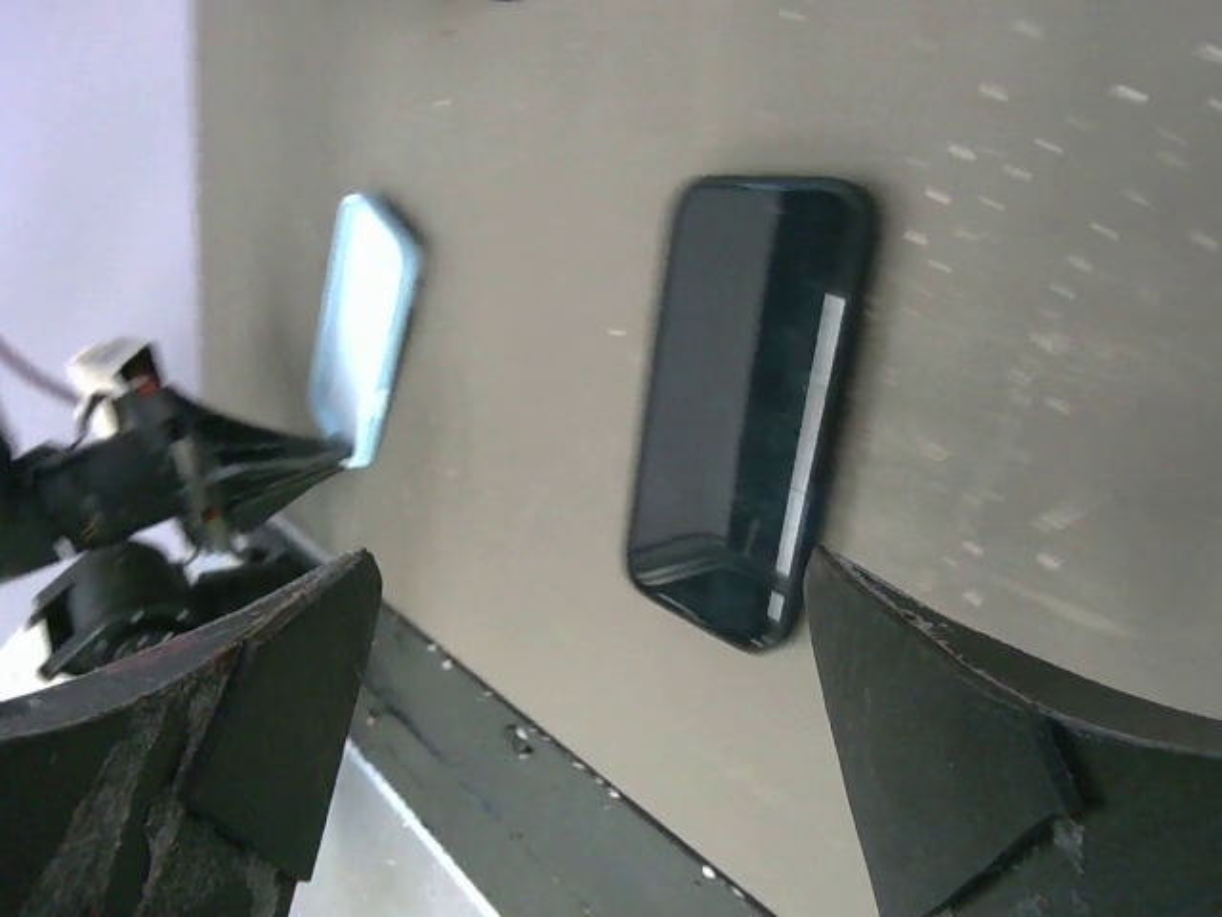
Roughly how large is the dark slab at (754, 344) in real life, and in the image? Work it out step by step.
Physical size ~ 15.0 cm
Endpoints: (707, 630), (783, 176)
Size in pixels = sqrt((783 - 707)**2 + (630 - 176)**2) = 460 px
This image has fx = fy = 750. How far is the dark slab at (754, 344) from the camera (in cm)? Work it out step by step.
Distance from the camera = focal length * physical size / size in pixels = 750 * 15.0 / 460 = 24.5 cm
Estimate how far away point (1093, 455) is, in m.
0.182
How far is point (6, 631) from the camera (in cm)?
69.0
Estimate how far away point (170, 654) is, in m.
0.092
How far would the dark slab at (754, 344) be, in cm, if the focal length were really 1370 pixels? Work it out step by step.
Distance from the camera = focal length * physical size / size in pixels = 1370 * 15.0 / 460 = 44.7 cm
